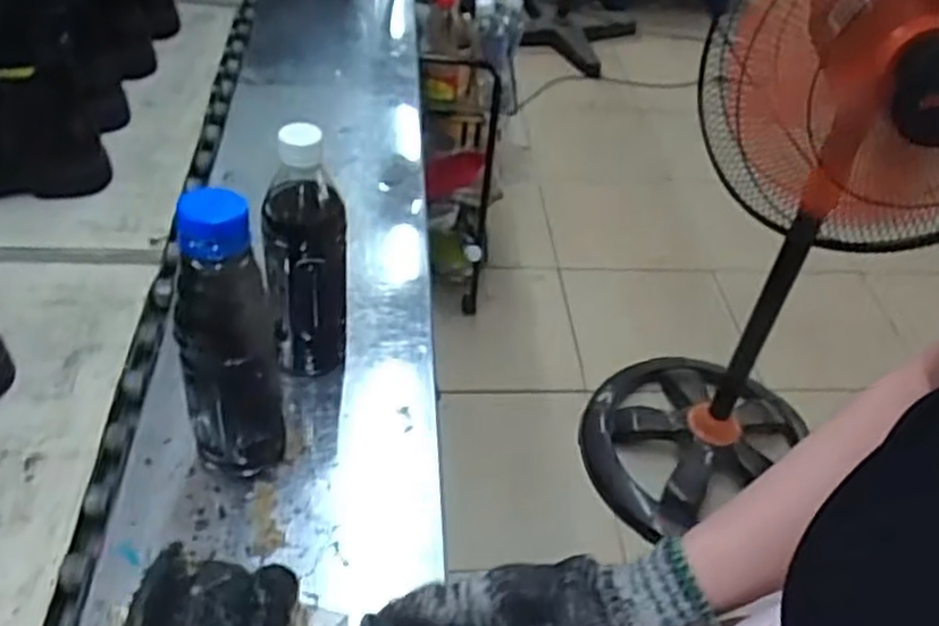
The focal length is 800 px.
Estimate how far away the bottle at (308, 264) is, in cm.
61.1
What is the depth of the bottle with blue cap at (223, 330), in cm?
52.1
